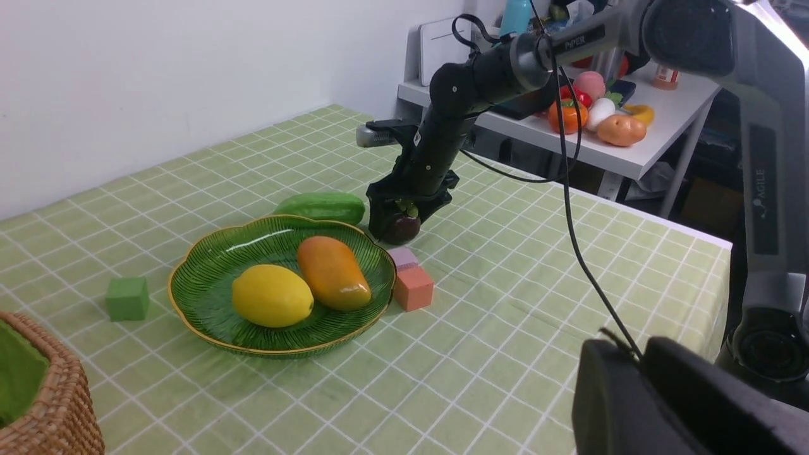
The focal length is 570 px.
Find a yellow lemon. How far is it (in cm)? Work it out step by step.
Pixel: (273, 301)
Edges: (232, 296), (312, 296)
Apparent size = 312 - 232 = 80 px
True size ~ 7.9 cm
Distance = focal length * true size / apparent size = 570 * 7.9 / 80 = 56.3 cm
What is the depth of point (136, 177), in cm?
82.8
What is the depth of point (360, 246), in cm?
68.6
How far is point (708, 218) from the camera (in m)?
2.160
